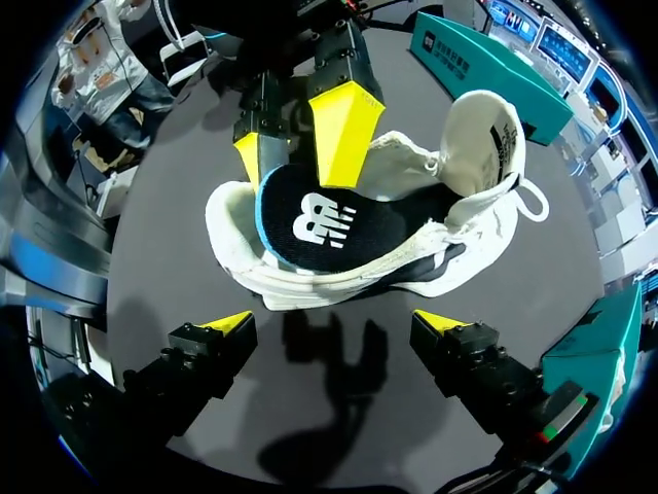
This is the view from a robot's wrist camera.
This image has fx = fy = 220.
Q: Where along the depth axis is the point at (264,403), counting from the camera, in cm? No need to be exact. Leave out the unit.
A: 16
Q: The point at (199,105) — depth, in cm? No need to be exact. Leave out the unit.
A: 32
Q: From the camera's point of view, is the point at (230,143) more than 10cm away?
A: Yep
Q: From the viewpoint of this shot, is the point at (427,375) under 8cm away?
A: Nope
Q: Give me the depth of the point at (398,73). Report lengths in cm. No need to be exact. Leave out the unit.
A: 36
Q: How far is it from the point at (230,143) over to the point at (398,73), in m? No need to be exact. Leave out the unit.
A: 0.37
